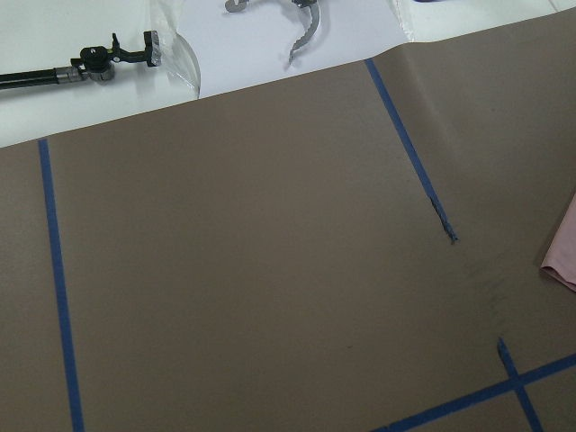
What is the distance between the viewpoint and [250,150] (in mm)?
484

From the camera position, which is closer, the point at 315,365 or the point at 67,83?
the point at 315,365

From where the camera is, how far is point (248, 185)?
46.8cm

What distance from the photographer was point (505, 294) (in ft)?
1.427

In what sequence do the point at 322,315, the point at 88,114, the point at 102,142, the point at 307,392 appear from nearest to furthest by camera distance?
the point at 307,392
the point at 322,315
the point at 102,142
the point at 88,114

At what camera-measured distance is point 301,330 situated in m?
0.416

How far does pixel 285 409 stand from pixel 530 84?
0.487 m

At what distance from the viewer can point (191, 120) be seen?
1.626 ft

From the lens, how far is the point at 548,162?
0.491 meters

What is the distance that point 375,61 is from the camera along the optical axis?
0.533 meters

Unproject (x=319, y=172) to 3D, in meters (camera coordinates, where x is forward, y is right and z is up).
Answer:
(0.477, 0.036, 0.053)

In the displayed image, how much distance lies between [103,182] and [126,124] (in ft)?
0.248

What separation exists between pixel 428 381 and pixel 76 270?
0.368 metres

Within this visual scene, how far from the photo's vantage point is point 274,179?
1.549ft

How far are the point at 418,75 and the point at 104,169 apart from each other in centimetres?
39.6

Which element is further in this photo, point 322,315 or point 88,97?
point 88,97

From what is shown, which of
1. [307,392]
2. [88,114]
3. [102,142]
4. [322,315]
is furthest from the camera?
[88,114]

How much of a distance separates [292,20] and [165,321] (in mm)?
512

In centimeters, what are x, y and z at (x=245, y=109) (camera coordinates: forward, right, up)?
(50.3, -5.2, 13.1)

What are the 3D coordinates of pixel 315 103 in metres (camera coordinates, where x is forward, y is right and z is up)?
(0.508, 0.033, 0.139)

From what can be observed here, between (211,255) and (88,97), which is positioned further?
(88,97)

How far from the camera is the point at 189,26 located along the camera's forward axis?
663mm

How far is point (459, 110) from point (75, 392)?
518mm
